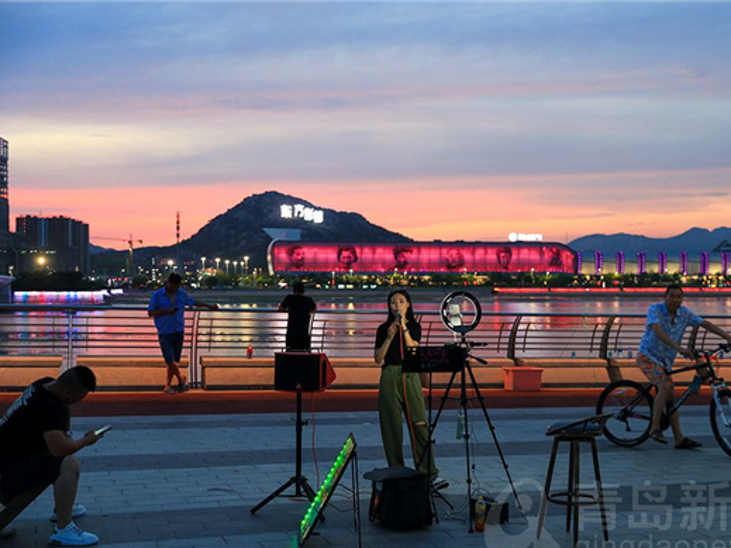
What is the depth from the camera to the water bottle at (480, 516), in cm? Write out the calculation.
Edges: (481, 496), (480, 532)
True size parallel to the image plane ≈ 28.3 cm
Size in pixels = √((481 - 480)² + (532 - 496)²) = 36 px
Focal length ≈ 970 px
Distance from the camera = focal length × true size / size in pixels = 970 × 28.3 / 36 = 762.5 cm
